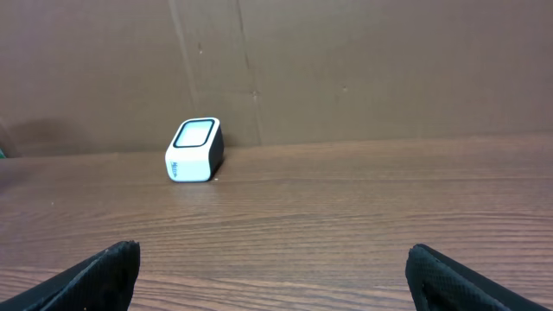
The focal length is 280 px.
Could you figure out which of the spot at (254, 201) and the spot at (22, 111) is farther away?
The spot at (22, 111)
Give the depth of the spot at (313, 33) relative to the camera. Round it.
~53cm
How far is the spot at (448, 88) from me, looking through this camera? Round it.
~53cm
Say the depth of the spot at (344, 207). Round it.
~41cm
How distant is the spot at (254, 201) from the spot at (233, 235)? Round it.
~8cm
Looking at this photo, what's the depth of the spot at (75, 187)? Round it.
~58cm
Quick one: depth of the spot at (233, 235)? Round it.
~39cm
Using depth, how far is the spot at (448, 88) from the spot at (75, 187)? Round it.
~78cm
